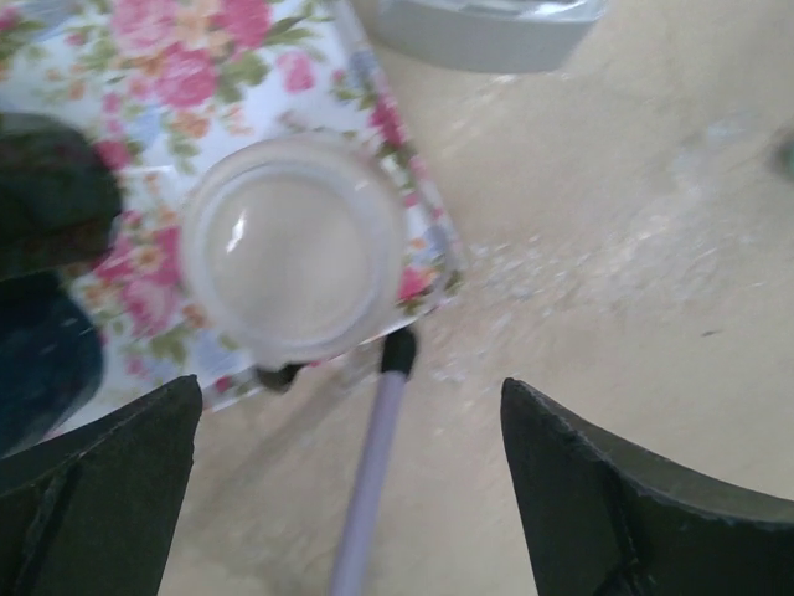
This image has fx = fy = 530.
In this image, should the gripper shift left or right to narrow the gap between itself and the floral cloth @ (x=218, y=75)?
Answer: left
To reach the lilac rod @ (x=371, y=472), does the floral cloth @ (x=218, y=75) need to go left or right, judging by the image?
Answer: right
Toward the lilac rod @ (x=371, y=472), does the floral cloth @ (x=218, y=75) need to move up or down in the image?
Answer: down
